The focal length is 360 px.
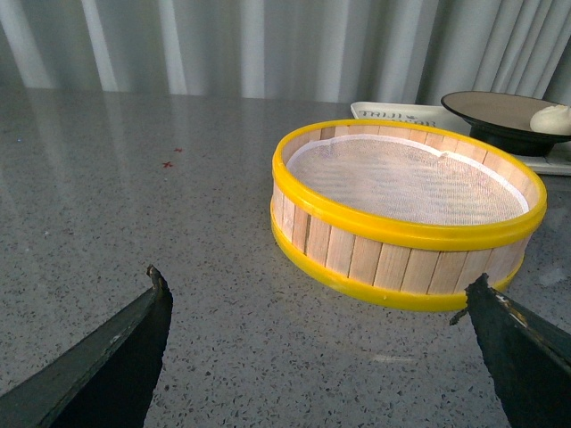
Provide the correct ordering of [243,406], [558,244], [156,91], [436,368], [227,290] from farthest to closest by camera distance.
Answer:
[156,91], [558,244], [227,290], [436,368], [243,406]

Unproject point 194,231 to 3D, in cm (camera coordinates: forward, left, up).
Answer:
(31.5, 8.0, -1.1)

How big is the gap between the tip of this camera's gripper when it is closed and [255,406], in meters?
0.112

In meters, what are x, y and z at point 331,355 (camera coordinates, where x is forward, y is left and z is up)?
(0.210, -0.027, -0.080)

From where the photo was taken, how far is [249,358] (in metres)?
0.206

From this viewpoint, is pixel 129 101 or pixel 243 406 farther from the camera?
pixel 129 101

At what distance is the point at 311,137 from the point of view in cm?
36.8

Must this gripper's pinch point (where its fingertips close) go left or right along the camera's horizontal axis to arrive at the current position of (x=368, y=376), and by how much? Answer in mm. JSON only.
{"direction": "right", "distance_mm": 38}

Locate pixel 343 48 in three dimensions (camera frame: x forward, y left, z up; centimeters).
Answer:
(66.5, -10.8, 32.1)

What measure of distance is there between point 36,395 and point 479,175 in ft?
1.245

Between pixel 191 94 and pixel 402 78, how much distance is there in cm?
42.1

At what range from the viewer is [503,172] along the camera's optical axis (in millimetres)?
327

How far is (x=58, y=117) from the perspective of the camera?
1.925 ft

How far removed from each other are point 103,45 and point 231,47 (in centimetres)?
23.6

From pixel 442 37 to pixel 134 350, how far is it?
77.1 cm

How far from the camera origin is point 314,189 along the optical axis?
327 millimetres

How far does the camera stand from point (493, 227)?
220mm

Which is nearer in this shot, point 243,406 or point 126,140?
point 243,406

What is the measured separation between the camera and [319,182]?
13.35 inches

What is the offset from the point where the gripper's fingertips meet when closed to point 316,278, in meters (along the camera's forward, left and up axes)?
(0.160, -0.014, -0.022)

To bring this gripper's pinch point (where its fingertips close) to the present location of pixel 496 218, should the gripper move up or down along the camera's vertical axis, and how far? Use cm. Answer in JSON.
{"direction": "up", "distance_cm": 2.3}

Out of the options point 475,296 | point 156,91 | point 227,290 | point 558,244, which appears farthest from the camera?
point 156,91

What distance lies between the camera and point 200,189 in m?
0.384

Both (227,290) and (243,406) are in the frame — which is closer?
(243,406)

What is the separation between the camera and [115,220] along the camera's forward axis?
32.4 cm

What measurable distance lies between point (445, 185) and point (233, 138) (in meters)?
0.305

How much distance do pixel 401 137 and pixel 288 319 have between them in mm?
260
